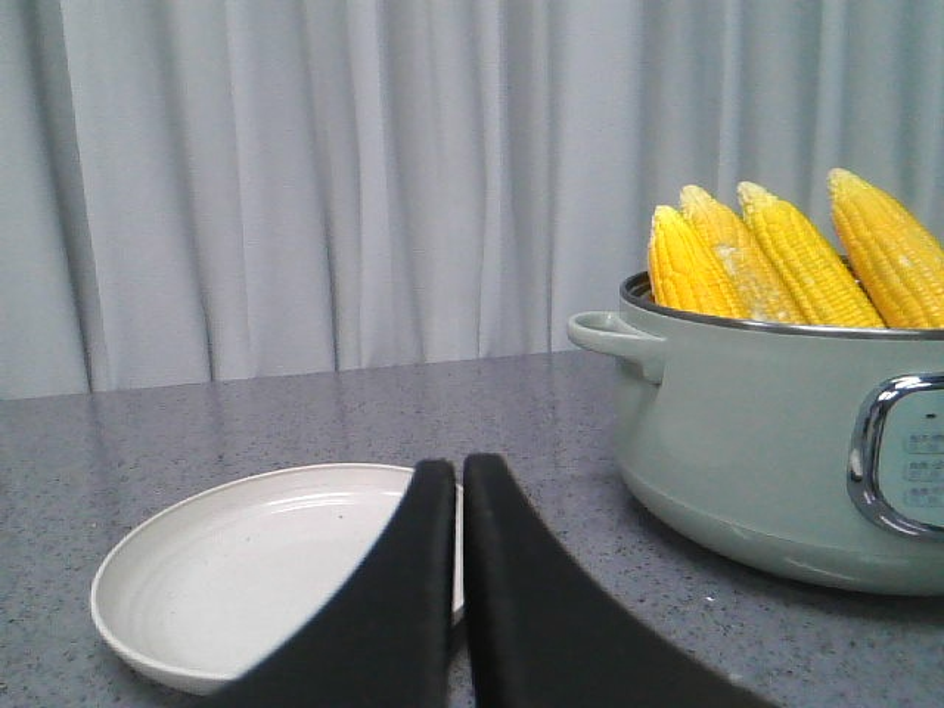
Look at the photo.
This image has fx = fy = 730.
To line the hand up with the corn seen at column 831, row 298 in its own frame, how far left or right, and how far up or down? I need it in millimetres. right by 233 mm, then down by 80 mm
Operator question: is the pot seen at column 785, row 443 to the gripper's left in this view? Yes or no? no
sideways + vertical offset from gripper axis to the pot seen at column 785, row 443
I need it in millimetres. right by 149 mm, then down by 99 mm
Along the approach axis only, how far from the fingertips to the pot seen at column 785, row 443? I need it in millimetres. 182 mm
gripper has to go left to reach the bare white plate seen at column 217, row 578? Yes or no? yes
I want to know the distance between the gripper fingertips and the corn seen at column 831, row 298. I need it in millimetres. 403 mm
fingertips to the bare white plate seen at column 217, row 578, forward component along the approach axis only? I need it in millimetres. 203 mm
